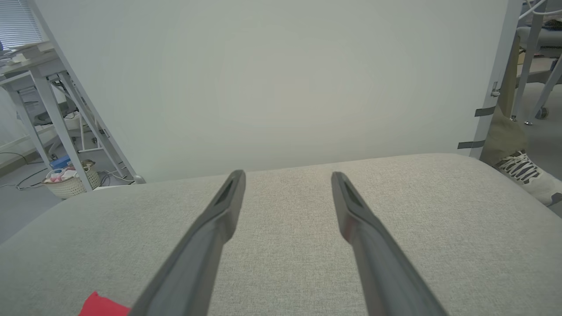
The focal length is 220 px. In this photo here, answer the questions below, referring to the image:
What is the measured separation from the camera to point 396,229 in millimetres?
298

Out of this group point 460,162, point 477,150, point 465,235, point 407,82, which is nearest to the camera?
point 465,235

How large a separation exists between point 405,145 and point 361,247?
2.072 feet

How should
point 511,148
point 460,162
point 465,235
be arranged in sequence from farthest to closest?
point 511,148
point 460,162
point 465,235

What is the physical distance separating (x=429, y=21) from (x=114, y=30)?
79.6 cm

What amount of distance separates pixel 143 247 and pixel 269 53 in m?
0.496

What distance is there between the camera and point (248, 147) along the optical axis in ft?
2.329

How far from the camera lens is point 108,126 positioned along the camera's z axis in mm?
776

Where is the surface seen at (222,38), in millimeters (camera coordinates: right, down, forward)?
(-145, -304, 545)

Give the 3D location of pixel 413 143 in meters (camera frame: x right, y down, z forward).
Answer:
(0.377, -0.041, 0.600)

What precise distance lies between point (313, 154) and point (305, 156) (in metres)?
0.026

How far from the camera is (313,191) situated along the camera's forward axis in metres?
0.402

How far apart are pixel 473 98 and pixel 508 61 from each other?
0.326 ft

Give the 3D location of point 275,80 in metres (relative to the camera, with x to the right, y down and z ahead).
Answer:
(-0.012, -0.206, 0.578)

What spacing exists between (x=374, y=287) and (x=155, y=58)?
73.9 cm

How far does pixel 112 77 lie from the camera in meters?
0.665

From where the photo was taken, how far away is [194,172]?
82.0 centimetres

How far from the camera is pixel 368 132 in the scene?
607mm

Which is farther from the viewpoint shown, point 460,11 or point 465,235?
point 460,11

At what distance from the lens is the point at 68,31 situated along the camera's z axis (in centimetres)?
60.7

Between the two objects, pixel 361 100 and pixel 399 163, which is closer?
pixel 399 163

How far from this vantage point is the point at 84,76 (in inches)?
26.79

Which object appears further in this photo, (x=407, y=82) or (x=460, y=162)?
(x=407, y=82)
